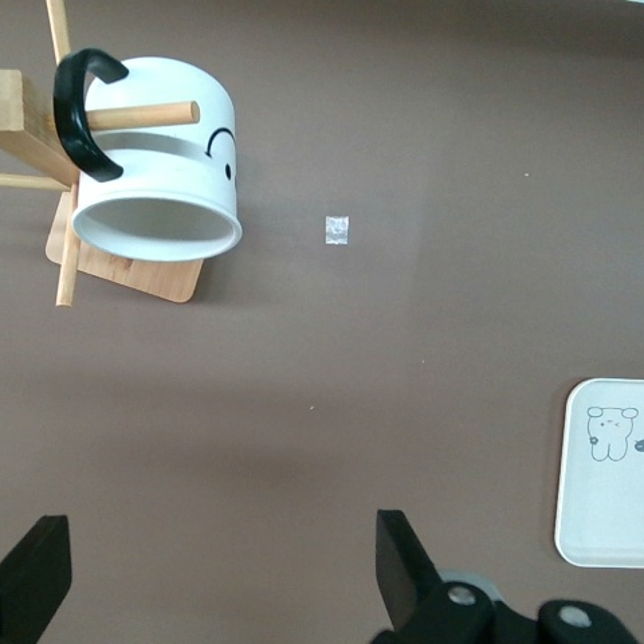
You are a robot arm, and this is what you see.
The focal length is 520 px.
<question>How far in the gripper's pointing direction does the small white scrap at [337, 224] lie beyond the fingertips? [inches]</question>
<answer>16.2 inches</answer>
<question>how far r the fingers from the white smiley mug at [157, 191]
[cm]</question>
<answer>16.5 centimeters</answer>
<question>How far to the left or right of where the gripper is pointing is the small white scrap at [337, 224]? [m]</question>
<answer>right: 0.094 meters</answer>
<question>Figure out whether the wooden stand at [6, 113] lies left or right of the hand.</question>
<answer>left</answer>
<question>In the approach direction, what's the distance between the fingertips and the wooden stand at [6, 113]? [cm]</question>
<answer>6.8 centimeters</answer>
